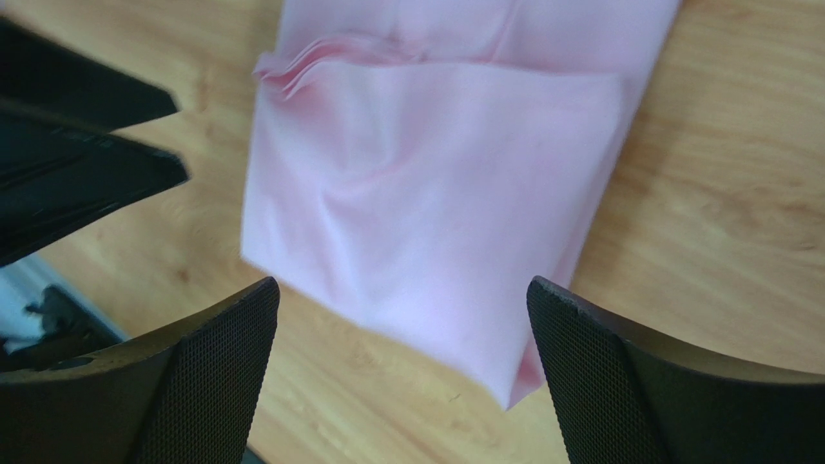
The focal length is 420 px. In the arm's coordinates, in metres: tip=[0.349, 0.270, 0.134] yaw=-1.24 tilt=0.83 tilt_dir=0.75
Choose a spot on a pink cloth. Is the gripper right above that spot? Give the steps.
Pink cloth: at (445, 110)
Where the gripper would land: (475, 240)
Gap right in the image ≈ -0.019 m
Gap up in the image ≈ 0.072 m
Image right, in the arm's axes = (cos(yaw), sin(yaw)) = (cos(-1.24), sin(-1.24)) = (0.325, -0.946)
Image up, in the arm's axes = (-sin(yaw), cos(yaw)) = (0.946, 0.325)
Move = gap right * image right + gap up * image up = -0.019 * (0.325, -0.946) + 0.072 * (0.946, 0.325) = (0.062, 0.041) m
New position = tip + move = (0.349, 0.270) + (0.062, 0.041) = (0.411, 0.311) m
Length of the move = sqrt(0.062^2 + 0.041^2) = 0.074 m
Lined up (within 0.02 m)? 0.074 >= 0.02, so no
